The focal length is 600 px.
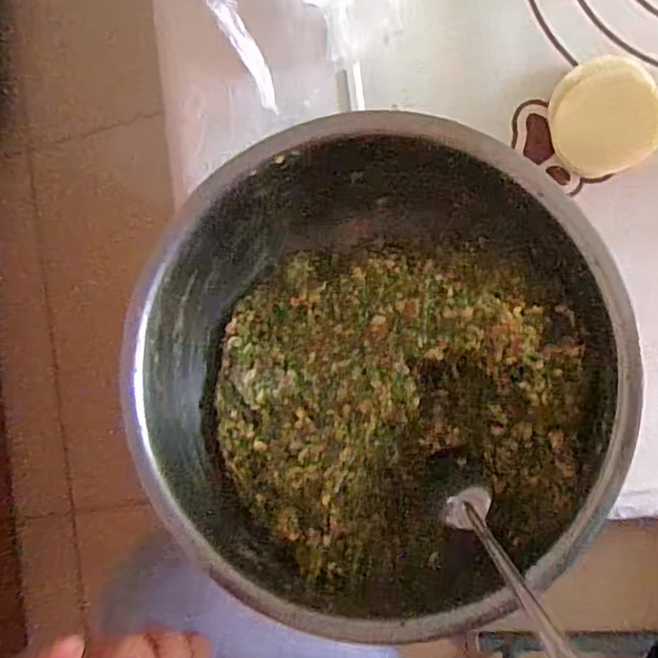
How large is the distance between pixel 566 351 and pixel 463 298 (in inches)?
2.32

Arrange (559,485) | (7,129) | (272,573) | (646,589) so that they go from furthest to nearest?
1. (7,129)
2. (646,589)
3. (272,573)
4. (559,485)

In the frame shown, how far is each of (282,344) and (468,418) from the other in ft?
0.387

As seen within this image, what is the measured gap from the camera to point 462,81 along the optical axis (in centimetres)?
39.3

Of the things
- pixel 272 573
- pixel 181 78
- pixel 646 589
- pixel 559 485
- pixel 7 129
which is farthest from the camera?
pixel 7 129

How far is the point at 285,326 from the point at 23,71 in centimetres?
102.2

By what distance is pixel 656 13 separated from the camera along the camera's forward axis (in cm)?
35.7

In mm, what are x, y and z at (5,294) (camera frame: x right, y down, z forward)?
(-550, -54, 1086)

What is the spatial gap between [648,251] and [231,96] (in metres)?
0.302

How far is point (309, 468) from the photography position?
1.090 ft

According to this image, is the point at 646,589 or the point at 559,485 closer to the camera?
the point at 559,485

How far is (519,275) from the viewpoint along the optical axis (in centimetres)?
32.5

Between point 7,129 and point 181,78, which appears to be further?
point 7,129

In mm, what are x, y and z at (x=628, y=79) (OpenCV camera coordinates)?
(171, -140, 340)

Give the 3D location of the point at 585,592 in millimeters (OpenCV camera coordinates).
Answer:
(346, 356, 755)

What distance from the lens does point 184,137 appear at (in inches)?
18.36

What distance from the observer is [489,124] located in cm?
38.2

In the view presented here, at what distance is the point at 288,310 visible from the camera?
1.195 feet

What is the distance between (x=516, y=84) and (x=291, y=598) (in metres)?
0.338

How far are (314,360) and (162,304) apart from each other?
0.304ft

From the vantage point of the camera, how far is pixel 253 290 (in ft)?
1.275

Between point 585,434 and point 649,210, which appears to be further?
point 649,210

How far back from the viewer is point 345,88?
1.367 ft
